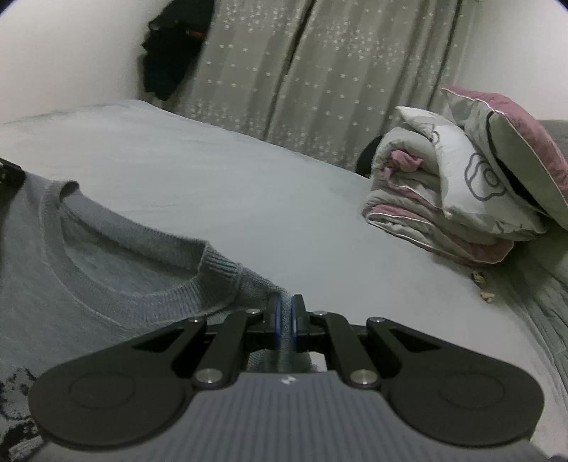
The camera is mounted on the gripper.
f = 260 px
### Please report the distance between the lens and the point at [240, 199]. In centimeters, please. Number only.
52

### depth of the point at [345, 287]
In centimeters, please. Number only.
37

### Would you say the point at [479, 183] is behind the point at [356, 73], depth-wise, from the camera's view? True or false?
false

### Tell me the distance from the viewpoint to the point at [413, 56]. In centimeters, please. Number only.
155

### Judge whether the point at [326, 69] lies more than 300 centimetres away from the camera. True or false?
false

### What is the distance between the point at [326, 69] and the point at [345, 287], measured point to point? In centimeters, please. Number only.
196

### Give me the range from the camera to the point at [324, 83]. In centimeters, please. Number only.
180

